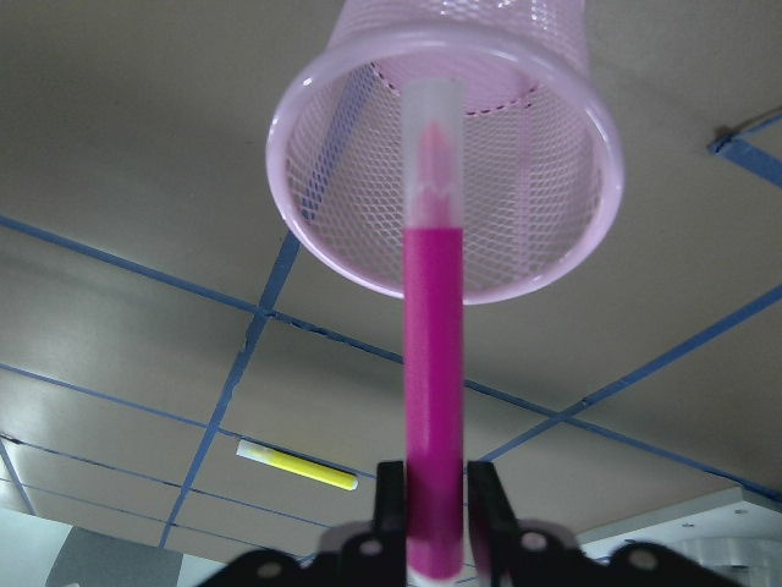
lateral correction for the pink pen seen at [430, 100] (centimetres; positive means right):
-0.3
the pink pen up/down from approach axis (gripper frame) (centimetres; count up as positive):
10.5
